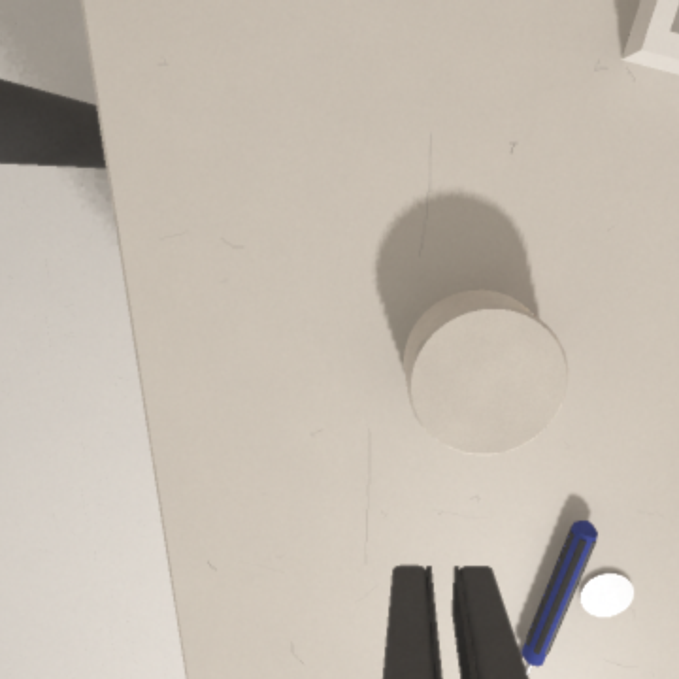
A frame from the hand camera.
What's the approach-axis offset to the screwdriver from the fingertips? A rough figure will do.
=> Approximately 0.10 m.
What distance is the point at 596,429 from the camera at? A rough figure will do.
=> Somewhere near 0.22 m.
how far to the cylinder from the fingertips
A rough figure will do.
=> Something like 0.09 m.
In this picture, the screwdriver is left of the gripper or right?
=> Should be right.
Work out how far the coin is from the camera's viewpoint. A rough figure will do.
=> Roughly 0.25 m from the viewpoint.
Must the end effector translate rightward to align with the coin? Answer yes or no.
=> Yes
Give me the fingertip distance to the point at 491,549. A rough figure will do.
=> The point at 491,549 is 0.15 m away.
